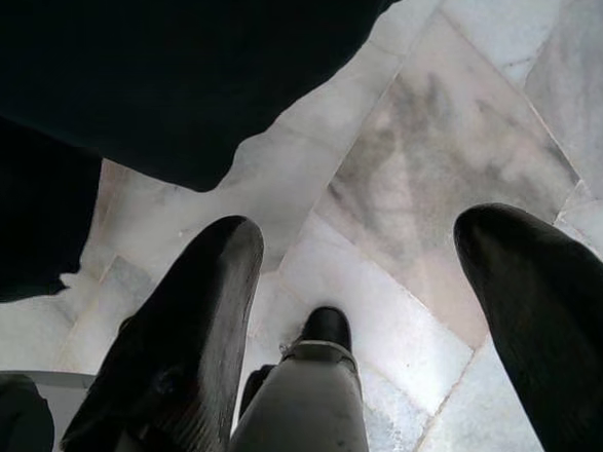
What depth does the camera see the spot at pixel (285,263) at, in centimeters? Depth: 64.1cm.
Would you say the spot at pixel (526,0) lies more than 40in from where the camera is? nope
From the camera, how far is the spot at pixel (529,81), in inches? About 24.8in from the camera.
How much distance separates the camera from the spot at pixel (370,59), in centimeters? About 65.4cm from the camera.
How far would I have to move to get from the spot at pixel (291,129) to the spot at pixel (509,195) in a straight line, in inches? Roughly 13.6in.
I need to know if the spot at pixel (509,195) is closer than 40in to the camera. yep
